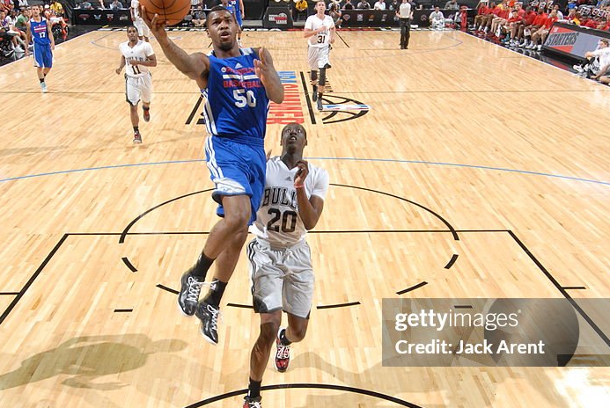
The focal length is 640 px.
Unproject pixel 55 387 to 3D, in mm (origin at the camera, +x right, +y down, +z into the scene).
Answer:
(-1782, 1308, 4471)

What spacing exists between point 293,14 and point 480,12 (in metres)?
7.90

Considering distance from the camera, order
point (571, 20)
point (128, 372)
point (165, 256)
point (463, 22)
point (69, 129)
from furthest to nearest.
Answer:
point (463, 22)
point (571, 20)
point (69, 129)
point (165, 256)
point (128, 372)

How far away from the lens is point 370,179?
8813 mm

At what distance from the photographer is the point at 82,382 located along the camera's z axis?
453 centimetres

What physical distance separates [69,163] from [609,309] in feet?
24.5

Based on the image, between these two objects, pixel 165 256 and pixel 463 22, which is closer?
pixel 165 256

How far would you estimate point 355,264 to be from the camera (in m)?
6.38

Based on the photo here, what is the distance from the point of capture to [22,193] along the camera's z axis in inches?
324

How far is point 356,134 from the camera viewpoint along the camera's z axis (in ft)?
36.8

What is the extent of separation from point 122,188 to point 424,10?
22710mm

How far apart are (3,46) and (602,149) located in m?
17.2

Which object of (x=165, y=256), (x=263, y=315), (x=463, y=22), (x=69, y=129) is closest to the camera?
(x=263, y=315)

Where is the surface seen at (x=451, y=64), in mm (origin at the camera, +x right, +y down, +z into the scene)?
(4217, -3995, 18628)

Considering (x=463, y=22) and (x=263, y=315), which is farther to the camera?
(x=463, y=22)

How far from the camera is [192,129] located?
11450 millimetres

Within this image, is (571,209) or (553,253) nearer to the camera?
(553,253)

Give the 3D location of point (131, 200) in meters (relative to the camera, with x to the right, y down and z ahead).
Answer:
(-2.18, -0.04, 8.00)

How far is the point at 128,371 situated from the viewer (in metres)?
4.65

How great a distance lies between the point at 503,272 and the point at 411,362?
189 cm

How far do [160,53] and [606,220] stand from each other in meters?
16.2

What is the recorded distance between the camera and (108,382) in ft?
14.8

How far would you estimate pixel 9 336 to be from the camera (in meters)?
5.07
